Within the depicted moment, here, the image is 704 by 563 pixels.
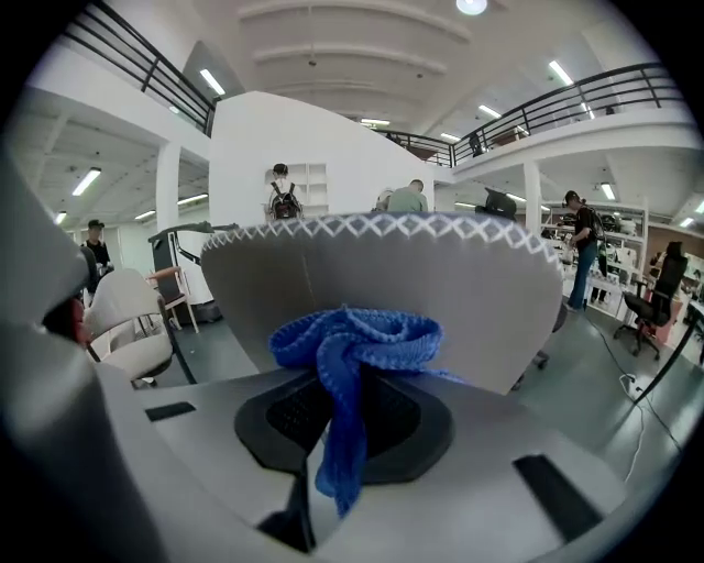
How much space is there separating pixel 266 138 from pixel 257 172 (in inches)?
23.43

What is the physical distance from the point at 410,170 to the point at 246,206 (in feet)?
9.004

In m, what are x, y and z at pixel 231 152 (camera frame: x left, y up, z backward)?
(1.932, 2.028, -1.916)

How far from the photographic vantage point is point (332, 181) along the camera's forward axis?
229.9 cm

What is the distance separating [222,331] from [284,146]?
103.50 inches

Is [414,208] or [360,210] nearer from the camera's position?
[414,208]

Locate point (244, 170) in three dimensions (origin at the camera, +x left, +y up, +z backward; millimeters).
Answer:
(1659, 1667, -2031)

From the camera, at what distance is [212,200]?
6.726ft

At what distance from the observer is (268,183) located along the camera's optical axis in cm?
214.1

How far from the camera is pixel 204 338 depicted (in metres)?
1.185

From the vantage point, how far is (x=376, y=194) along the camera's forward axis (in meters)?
2.502

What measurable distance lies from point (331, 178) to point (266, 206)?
106.5cm

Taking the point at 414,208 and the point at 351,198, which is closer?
the point at 414,208

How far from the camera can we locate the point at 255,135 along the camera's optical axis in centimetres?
191.7

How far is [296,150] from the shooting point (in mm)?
2077

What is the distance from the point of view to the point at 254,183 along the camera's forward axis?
210.2 cm

